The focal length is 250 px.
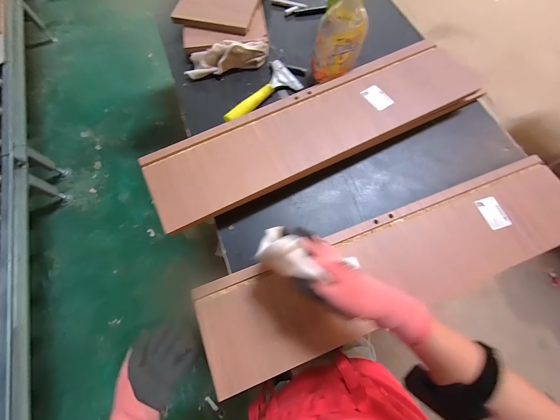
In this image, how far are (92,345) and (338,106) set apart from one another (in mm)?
1381

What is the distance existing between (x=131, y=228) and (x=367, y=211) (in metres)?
1.263

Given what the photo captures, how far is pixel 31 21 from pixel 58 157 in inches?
42.74

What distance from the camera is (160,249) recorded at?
50.11 inches

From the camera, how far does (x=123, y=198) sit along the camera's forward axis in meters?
1.397

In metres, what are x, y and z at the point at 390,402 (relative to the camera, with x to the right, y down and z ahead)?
(0.191, 0.333, 0.427)

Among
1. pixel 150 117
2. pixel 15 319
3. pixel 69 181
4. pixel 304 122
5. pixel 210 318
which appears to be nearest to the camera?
pixel 210 318

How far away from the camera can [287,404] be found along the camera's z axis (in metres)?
0.464

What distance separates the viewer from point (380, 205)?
497 millimetres

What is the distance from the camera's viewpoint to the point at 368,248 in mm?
451

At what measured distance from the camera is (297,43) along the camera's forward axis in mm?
694

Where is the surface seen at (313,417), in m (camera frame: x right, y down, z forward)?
(0.056, 0.344, 0.410)

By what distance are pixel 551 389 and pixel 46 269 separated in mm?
2401

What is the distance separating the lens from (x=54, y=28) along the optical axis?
1.874m

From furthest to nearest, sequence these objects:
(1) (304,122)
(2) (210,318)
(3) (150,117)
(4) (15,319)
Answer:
(3) (150,117) > (4) (15,319) > (1) (304,122) > (2) (210,318)

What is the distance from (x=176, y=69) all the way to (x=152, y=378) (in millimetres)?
1239

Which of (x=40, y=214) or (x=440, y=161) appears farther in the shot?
(x=40, y=214)

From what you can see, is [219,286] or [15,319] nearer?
[219,286]

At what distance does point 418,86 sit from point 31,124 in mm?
2075

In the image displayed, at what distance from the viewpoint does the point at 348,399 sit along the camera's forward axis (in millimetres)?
426

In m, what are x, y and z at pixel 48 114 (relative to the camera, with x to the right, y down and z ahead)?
(-1.436, -0.593, 1.532)

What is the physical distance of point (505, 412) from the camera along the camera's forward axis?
0.247 m

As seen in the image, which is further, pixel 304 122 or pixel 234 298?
pixel 304 122
